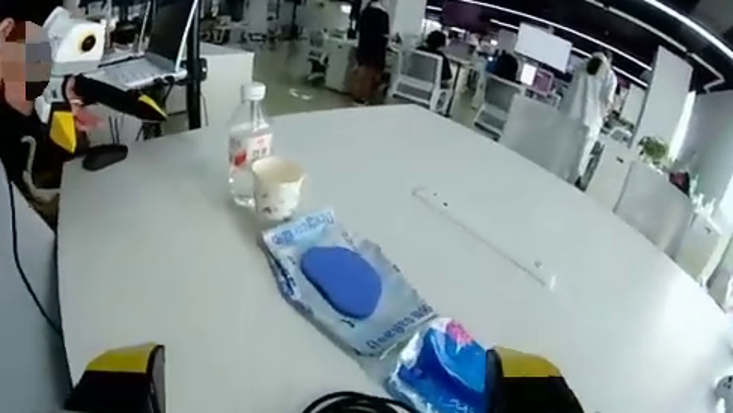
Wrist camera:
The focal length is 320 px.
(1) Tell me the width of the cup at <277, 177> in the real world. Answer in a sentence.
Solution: The real-world width of the cup at <277, 177> is close to 6.0 centimetres.
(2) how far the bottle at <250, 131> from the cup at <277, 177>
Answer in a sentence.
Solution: A string stretched from the bottle at <250, 131> to the cup at <277, 177> would measure 7.2 centimetres.
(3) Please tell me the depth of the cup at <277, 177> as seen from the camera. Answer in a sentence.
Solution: The range from the camera to the cup at <277, 177> is 39.7 centimetres.
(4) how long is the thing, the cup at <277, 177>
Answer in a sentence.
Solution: The maximum extent of the cup at <277, 177> is roughly 8.6 centimetres.
